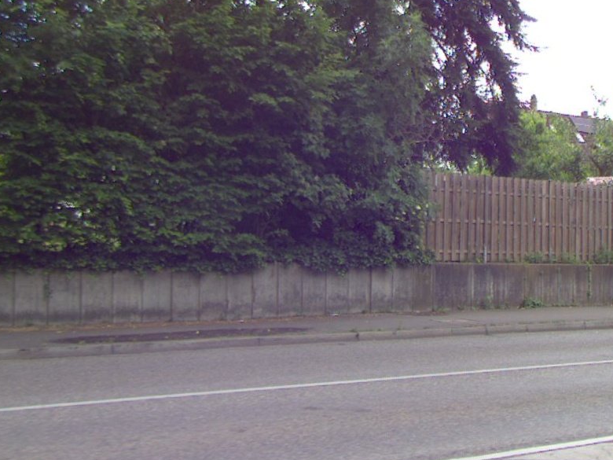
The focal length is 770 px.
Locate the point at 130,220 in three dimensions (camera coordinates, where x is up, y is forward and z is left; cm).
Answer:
(14, 1278, 283)

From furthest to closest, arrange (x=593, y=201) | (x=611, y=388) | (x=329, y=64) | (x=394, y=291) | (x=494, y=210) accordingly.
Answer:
(x=593, y=201) > (x=494, y=210) > (x=394, y=291) > (x=329, y=64) > (x=611, y=388)

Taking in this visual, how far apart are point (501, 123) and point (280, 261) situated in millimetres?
6379

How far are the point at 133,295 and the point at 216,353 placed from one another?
3998 millimetres

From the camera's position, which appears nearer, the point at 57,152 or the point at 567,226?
the point at 57,152

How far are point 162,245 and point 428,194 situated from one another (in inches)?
227

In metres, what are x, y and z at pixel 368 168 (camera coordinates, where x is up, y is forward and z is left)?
(1.13, 14.88, -1.22)

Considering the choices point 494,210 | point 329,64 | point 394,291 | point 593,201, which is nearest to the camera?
point 329,64

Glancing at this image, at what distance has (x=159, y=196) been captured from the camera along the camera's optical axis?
42.8ft

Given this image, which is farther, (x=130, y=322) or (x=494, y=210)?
(x=494, y=210)

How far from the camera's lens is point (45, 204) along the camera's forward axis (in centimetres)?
1236

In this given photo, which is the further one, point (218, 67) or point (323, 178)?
point (323, 178)

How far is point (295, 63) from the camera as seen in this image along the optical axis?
1353 cm

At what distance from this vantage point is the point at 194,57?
13752mm

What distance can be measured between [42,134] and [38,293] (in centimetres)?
244

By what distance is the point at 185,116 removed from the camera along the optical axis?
1288cm

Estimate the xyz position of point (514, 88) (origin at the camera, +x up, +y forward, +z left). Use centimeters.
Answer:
(311, 1743, -476)

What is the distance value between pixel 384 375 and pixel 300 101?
6.41m

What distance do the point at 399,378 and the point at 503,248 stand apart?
31.5 ft

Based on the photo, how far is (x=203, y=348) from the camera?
10190 millimetres

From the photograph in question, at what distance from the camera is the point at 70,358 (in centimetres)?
928

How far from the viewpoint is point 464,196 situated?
1642 cm

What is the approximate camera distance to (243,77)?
1544 cm
